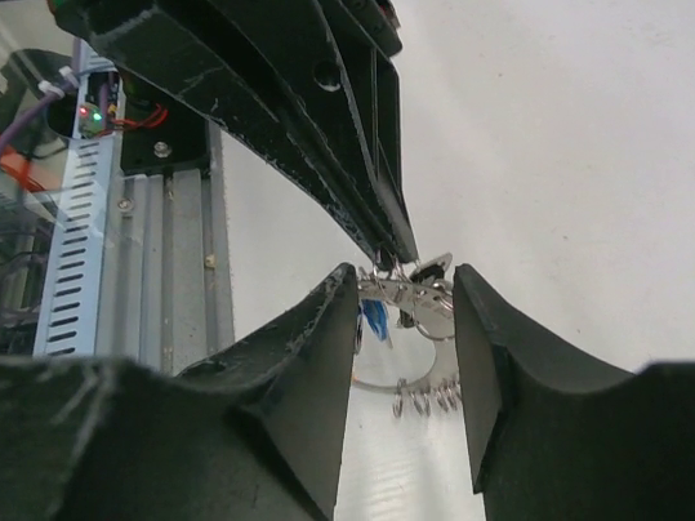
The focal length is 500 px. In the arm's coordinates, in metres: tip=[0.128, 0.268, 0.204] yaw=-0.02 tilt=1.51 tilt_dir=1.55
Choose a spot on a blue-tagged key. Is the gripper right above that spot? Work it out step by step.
Blue-tagged key: pixel (373, 308)
Where the gripper would land: (397, 430)
Gap right in the image ≈ -0.012 m
Gap up in the image ≈ 0.016 m
Image right, in the arm's axes = (cos(yaw), sin(yaw)) = (cos(-0.02), sin(-0.02)) = (1.000, -0.020)
Image up, in the arm's axes = (-sin(yaw), cos(yaw)) = (0.020, 1.000)
Move = gap right · image right + gap up · image up = -0.012 · (1.000, -0.020) + 0.016 · (0.020, 1.000) = (-0.012, 0.016) m
New position = tip + move = (0.128, 0.268) + (-0.012, 0.016) = (0.116, 0.284) m
Length of the move = √((-0.012)² + 0.016²) = 0.02000 m
Lined up (within 0.02 m)? 0.02000 ≥ 0.02, so no
